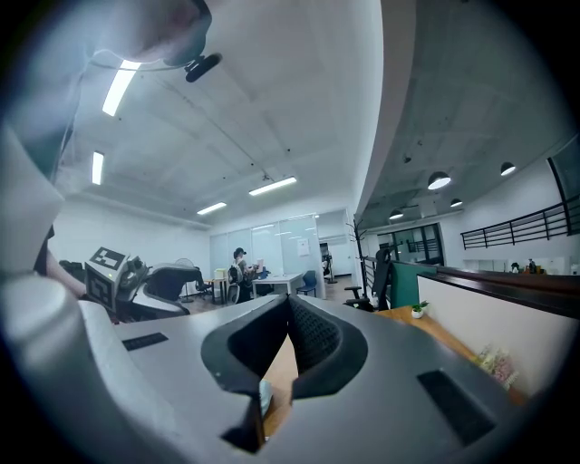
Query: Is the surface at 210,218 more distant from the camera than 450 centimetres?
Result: Yes.
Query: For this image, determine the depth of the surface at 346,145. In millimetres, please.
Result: 2481 millimetres.
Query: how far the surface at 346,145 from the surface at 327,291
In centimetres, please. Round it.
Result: 430 centimetres.
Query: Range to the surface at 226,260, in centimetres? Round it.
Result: 497 centimetres.
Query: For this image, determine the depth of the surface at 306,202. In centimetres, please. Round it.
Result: 425 centimetres.
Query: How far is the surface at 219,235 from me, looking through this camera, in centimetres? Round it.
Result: 535 centimetres.
